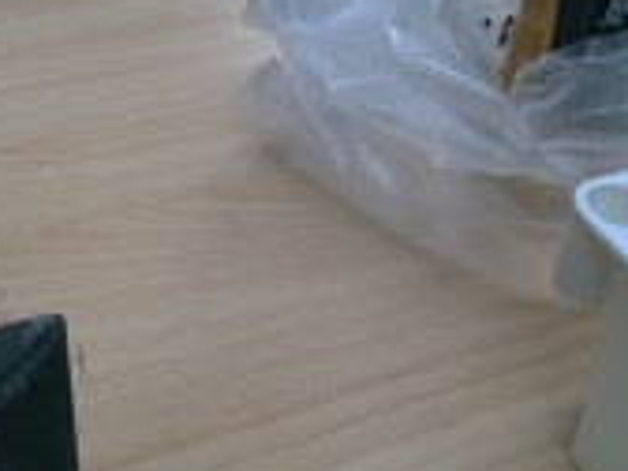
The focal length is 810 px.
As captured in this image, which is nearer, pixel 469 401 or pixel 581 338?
pixel 469 401

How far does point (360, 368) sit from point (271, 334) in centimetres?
3.1

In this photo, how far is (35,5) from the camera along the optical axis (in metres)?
0.415

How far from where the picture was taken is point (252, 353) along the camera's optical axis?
9.88 inches

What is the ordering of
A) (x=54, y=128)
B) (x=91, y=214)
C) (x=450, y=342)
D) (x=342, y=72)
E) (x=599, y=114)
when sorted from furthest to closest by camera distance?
(x=54, y=128) > (x=91, y=214) > (x=450, y=342) > (x=342, y=72) > (x=599, y=114)

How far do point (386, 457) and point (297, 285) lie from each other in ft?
0.237

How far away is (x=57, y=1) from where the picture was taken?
1.372 feet

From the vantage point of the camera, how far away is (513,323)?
0.268 meters

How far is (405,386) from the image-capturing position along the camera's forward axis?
0.801 ft

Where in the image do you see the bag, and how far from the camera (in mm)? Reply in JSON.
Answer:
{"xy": [398, 72], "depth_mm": 223}

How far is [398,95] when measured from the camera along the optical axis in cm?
22.2

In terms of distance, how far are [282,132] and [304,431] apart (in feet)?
0.399

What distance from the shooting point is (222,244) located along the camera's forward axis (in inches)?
11.32

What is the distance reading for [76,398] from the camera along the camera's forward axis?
23.5 centimetres

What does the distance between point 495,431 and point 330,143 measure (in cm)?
10.5

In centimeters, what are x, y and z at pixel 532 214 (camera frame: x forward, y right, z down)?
(24.0, 6.4, -0.6)

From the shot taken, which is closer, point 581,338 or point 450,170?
point 450,170

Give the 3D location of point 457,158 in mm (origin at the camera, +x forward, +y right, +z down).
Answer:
(213, 37, -19)
